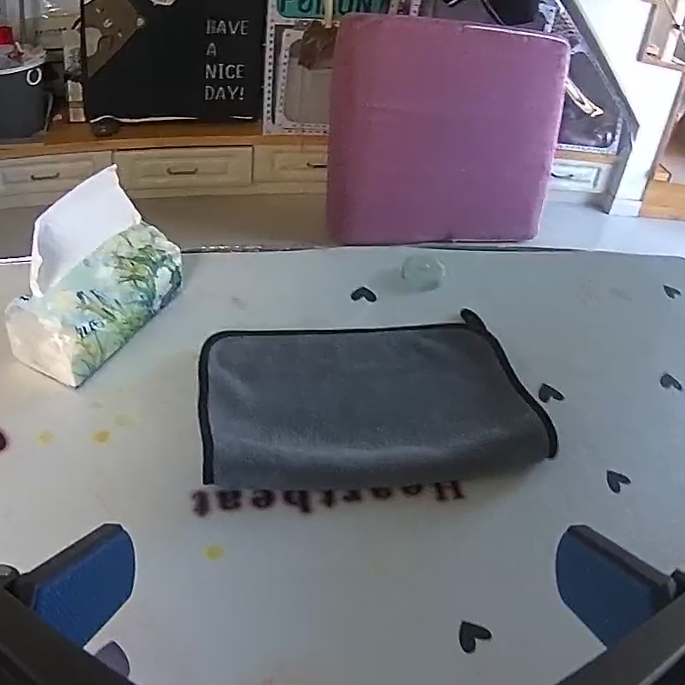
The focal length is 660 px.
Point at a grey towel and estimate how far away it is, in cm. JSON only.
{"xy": [370, 401], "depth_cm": 58.7}
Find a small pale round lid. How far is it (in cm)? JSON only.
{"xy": [421, 272], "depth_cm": 73.7}
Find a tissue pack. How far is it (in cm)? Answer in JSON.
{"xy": [95, 303], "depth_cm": 55.8}
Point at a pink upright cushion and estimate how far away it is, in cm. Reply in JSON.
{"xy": [445, 130], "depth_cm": 193.4}
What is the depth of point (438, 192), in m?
2.06
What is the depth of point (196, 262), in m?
0.73
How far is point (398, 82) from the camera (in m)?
1.81
